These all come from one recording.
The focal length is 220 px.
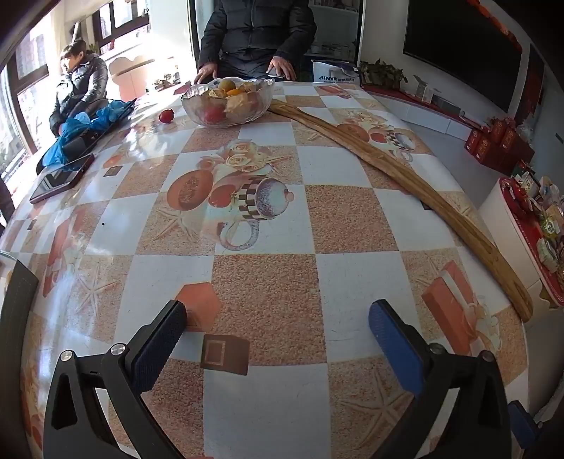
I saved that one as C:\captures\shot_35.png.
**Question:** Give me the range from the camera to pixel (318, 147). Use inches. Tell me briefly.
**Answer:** Pixel (318, 147) sits about 8.3 inches away.

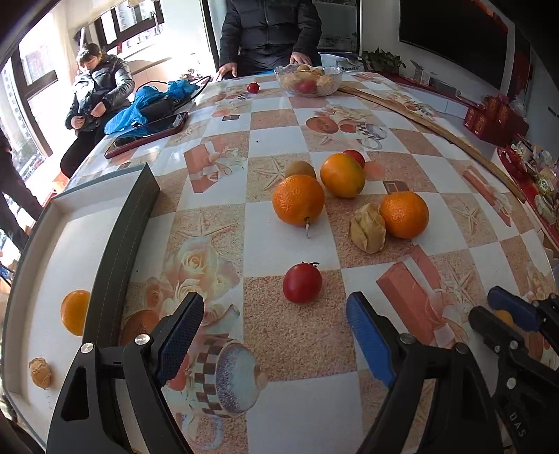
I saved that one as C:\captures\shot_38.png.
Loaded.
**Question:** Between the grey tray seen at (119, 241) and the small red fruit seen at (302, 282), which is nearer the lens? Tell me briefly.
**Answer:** It looks like the small red fruit is nearer.

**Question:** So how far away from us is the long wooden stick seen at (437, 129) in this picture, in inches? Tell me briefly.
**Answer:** Somewhere near 8.9 inches.

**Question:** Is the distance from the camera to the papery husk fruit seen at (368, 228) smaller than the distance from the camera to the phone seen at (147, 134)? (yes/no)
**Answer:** yes

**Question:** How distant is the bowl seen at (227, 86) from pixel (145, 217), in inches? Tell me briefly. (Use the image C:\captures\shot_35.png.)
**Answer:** Close to 8.4 inches.

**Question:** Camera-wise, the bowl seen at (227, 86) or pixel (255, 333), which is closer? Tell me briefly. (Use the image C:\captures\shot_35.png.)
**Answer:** Going with pixel (255, 333).

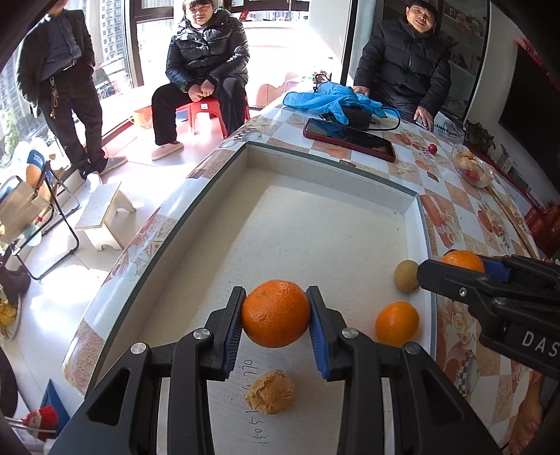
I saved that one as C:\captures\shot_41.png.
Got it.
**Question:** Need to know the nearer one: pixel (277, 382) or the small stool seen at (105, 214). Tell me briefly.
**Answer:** Pixel (277, 382) is closest.

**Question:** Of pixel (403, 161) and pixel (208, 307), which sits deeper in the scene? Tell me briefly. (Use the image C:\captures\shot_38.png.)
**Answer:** Looks like pixel (403, 161).

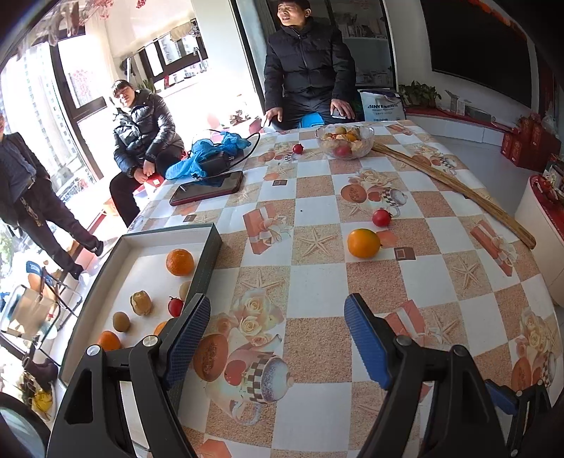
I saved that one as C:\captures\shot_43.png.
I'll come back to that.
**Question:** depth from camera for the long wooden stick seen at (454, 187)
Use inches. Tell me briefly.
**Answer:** It's roughly 10.5 inches from the lens.

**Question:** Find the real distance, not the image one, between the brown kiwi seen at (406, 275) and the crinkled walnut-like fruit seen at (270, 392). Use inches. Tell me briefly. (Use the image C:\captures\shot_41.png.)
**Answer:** Straight line: 5.4 inches.

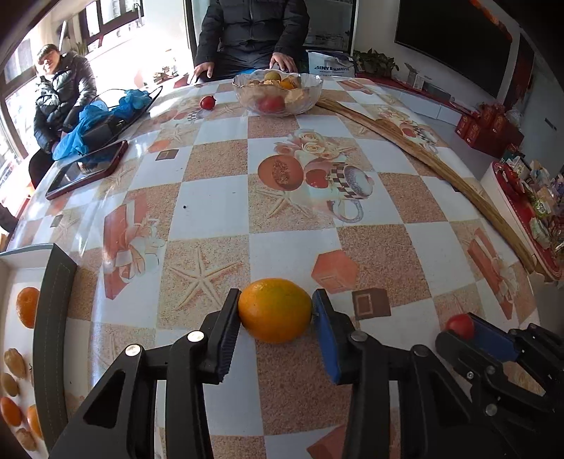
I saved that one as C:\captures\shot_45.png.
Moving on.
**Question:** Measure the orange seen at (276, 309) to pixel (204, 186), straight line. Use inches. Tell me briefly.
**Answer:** I get 5.1 inches.

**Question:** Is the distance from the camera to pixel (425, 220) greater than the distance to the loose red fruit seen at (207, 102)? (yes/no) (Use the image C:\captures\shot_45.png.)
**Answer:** no

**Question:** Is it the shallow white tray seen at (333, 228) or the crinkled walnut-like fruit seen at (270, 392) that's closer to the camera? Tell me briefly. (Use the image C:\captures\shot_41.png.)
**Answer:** The crinkled walnut-like fruit is closer to the camera.

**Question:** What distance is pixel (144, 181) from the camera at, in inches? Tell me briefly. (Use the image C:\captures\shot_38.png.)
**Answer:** Roughly 6.6 inches from the viewpoint.

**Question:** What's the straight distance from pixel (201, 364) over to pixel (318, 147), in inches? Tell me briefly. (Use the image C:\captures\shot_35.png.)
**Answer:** Looks like 8.5 inches.

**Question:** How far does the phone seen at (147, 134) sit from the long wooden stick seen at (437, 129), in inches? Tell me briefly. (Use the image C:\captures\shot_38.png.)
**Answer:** Around 18.2 inches.

